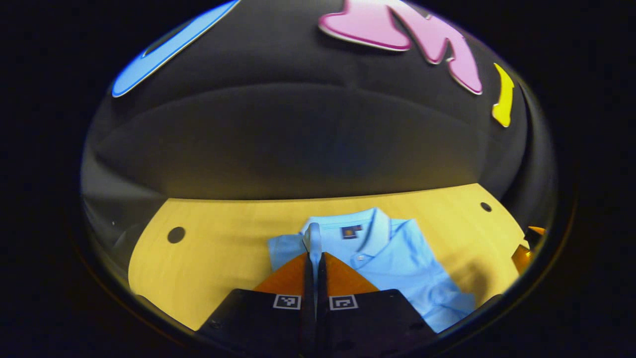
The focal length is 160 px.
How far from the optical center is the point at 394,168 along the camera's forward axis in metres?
0.275

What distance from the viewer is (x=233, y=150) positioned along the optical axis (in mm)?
199

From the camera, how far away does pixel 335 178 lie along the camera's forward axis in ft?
0.930

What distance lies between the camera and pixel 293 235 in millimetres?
260

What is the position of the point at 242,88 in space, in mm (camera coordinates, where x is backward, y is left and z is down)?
(-129, 86, -115)

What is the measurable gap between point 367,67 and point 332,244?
0.964ft

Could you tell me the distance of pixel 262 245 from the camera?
23.1 centimetres

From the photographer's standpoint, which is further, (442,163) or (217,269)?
(442,163)

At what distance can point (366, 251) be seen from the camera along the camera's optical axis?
23.5 cm

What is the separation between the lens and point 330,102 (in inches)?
6.39

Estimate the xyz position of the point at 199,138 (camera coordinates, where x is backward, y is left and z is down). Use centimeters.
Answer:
(-16.7, 16.9, -6.9)

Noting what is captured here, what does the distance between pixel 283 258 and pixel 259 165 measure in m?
0.166

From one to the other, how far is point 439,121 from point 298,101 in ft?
0.735

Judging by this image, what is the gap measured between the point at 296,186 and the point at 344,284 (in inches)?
9.00

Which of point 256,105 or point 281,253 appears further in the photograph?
point 281,253

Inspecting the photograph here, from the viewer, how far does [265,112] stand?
0.161 meters

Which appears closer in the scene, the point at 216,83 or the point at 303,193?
the point at 216,83

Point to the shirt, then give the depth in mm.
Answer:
[397, 263], 206 mm
